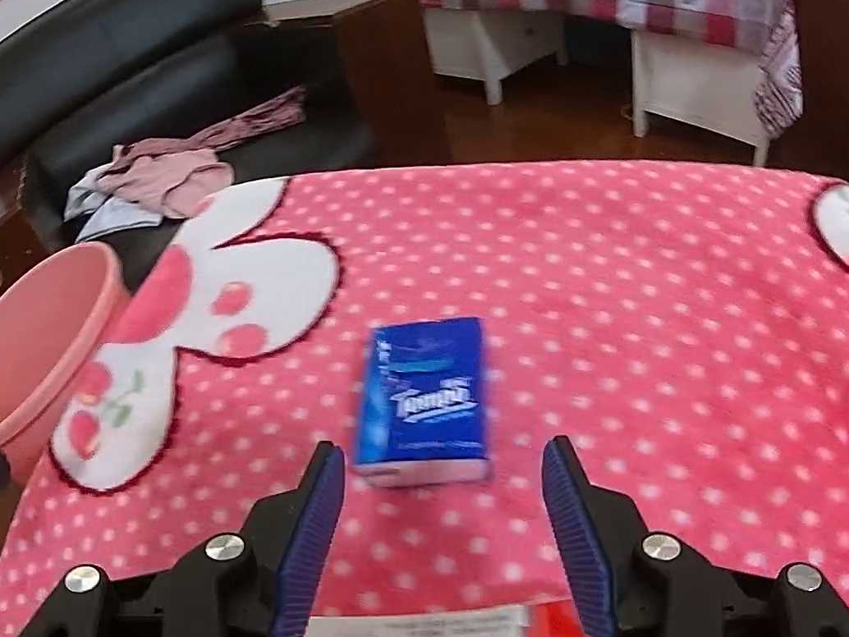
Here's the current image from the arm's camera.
<question>Not the length, the width: how wide is the blue Tempo tissue pack, in meters?</question>
<answer>0.052 meters</answer>
<question>How far off is the pink polka-dot blanket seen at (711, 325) from whoever took this picture, in meters?</question>
<answer>0.236 meters</answer>
<question>distance the pink polka-dot blanket seen at (711, 325) and the blue Tempo tissue pack seen at (424, 410)
Measure in meters.</question>
<answer>0.154 meters</answer>
